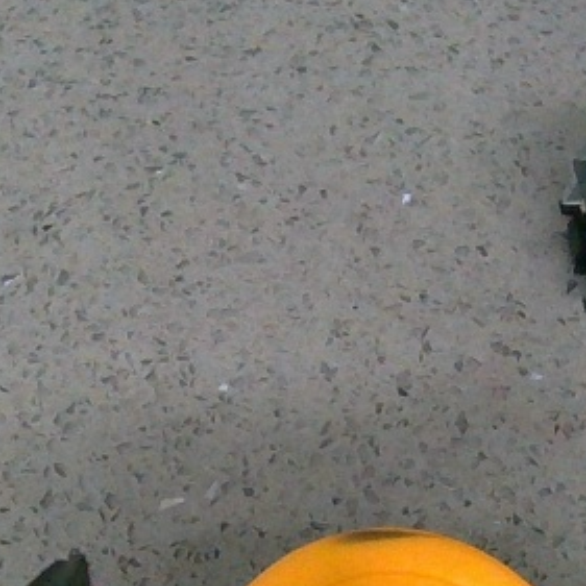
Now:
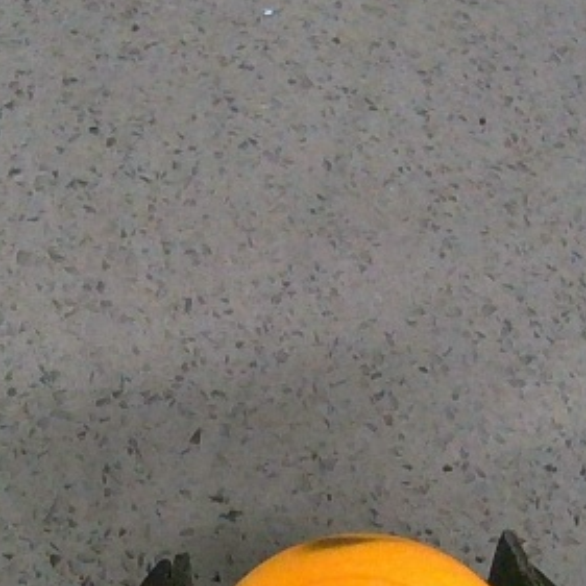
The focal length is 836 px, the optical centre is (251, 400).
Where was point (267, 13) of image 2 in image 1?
out of view
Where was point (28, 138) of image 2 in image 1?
out of view
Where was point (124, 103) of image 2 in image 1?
out of view
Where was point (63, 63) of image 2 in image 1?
out of view
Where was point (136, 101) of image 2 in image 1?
out of view
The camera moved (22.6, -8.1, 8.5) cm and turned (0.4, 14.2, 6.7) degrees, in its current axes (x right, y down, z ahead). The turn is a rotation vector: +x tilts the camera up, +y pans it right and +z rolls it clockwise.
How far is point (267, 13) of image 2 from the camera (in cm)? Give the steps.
Match in image 1: out of view, so can't triangulate
Depth by eye ≈ 22.9 cm
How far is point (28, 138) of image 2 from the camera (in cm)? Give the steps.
Match in image 1: out of view, so can't triangulate
Depth by eye ≈ 19.7 cm
